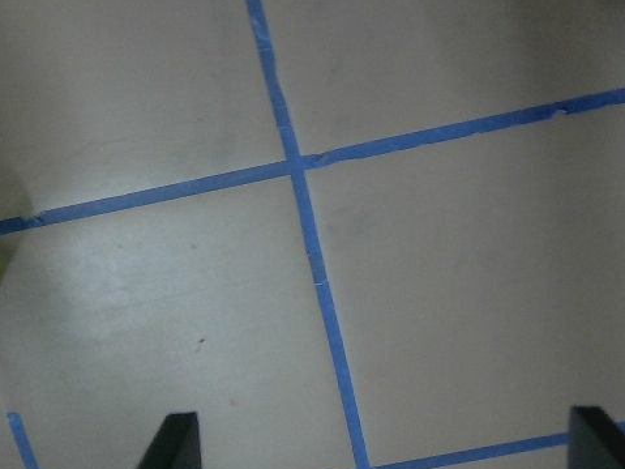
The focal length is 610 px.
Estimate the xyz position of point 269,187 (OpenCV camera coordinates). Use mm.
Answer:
(-29, -32, 407)

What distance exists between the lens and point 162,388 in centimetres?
45.2

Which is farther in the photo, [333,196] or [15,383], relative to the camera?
[15,383]

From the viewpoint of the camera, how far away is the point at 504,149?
394 mm

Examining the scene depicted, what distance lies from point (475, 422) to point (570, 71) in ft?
0.84

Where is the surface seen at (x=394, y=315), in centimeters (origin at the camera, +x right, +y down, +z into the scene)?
(5.8, 5.7, 42.9)

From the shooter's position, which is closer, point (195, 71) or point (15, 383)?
point (195, 71)

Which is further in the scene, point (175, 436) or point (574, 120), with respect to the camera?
point (574, 120)

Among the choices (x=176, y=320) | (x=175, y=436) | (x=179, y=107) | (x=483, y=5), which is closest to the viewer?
(x=175, y=436)

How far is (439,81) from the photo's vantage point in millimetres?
383

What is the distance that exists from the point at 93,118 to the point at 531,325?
0.33 metres

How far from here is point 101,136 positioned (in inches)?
15.85

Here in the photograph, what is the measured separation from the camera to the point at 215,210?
41.3 centimetres

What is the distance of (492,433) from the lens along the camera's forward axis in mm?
451

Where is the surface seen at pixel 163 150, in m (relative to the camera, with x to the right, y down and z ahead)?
(-0.098, -0.055, 0.403)

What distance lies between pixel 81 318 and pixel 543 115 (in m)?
0.35

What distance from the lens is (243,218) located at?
0.41 metres

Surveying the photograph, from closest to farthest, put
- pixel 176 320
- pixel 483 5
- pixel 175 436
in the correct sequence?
1. pixel 175 436
2. pixel 483 5
3. pixel 176 320

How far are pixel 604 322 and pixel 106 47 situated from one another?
384 millimetres

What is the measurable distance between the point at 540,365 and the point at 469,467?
9.6 centimetres

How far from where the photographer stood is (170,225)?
16.43 inches

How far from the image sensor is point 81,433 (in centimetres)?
46.5

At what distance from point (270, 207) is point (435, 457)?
0.741 feet
